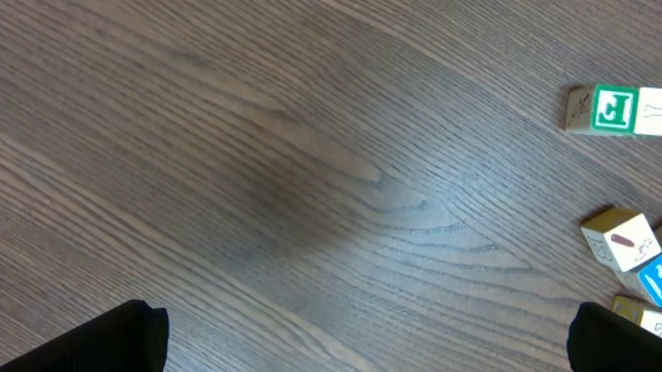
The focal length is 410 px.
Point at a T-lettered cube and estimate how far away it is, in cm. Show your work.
Position in the image: (618, 232)
Edges: (607, 211), (635, 267)
Apparent size = √((635 - 607)² + (267 - 211)²) = 63 px
Actual size ≈ 4.1 cm
Depth = focal length × actual size / apparent size = 410 × 4.1 / 63 = 26.7 cm
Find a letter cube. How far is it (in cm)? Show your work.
Position in the image: (610, 110)
Edges: (623, 133), (625, 87)
Apparent size = √((625 - 623)² + (133 - 87)²) = 46 px
Actual size ≈ 3.0 cm
Depth = focal length × actual size / apparent size = 410 × 3.0 / 46 = 26.7 cm
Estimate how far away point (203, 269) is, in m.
0.296
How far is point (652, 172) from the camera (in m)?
0.299
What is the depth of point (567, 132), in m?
0.297
